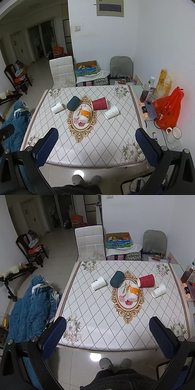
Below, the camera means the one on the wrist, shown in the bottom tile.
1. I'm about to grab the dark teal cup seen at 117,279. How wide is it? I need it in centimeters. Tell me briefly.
In reality, the dark teal cup seen at 117,279 is 7.2 cm wide.
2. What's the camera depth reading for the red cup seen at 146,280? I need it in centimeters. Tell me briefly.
The depth of the red cup seen at 146,280 is 63.7 cm.
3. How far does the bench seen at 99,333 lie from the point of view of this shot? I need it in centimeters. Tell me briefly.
Relative to the camera, the bench seen at 99,333 sits at a depth of 51.8 cm.
